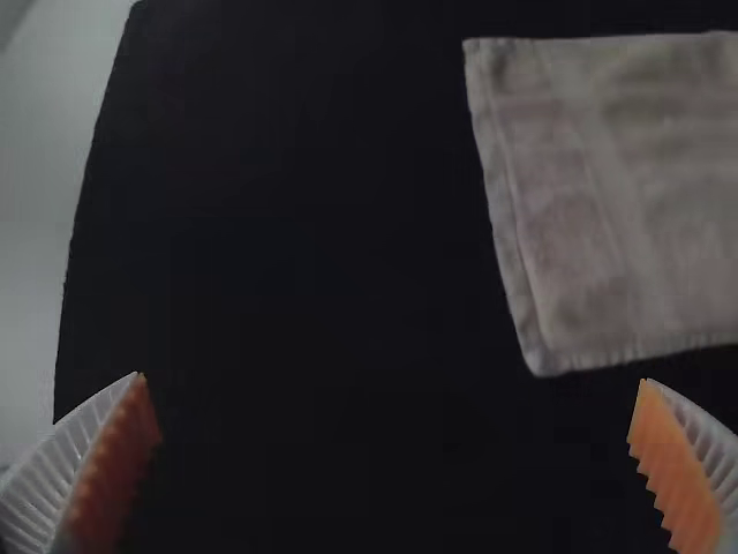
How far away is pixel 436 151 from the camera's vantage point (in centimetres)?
39.8

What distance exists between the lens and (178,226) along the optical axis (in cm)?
39.8

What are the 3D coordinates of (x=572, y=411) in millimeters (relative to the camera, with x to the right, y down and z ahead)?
(85, 60, 294)

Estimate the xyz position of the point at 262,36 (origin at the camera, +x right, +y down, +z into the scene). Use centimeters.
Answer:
(-11.9, -22.1, 50.8)

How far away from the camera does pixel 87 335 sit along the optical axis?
1.188 ft

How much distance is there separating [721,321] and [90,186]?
0.45 meters

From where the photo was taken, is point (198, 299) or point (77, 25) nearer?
point (198, 299)

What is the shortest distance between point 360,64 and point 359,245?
0.17 meters

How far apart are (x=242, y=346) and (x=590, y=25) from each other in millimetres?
362

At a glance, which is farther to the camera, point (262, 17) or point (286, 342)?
point (262, 17)

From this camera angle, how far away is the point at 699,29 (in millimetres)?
442

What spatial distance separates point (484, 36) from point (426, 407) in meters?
0.30

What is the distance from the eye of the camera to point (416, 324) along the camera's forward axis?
0.33 m

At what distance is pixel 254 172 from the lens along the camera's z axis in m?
0.41

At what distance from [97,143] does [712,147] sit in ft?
1.55

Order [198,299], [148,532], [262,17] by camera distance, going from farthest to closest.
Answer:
[262,17] → [198,299] → [148,532]

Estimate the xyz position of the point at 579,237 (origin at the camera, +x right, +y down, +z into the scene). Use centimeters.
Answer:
(10.2, -2.9, 34.4)

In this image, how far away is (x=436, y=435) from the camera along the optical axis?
0.981 feet

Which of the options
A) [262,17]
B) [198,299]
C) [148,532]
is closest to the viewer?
[148,532]

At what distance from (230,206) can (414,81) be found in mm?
159

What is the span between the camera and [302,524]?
0.928 ft

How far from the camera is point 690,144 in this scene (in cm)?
37.0

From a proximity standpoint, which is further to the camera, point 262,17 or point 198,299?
point 262,17
